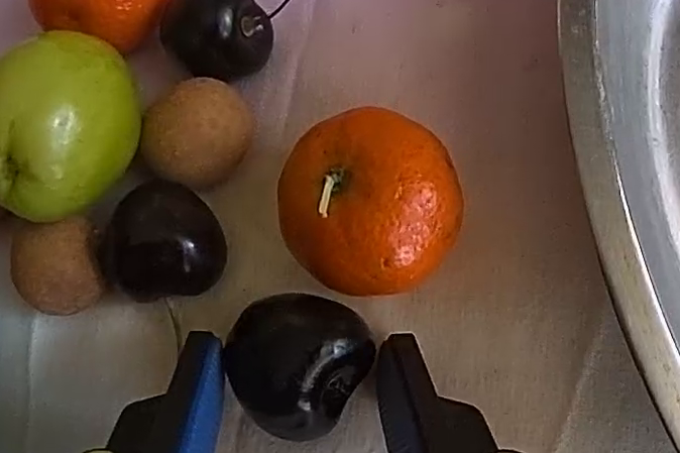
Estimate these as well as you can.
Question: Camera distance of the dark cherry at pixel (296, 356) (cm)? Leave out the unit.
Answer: 11

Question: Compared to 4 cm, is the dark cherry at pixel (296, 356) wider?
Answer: No

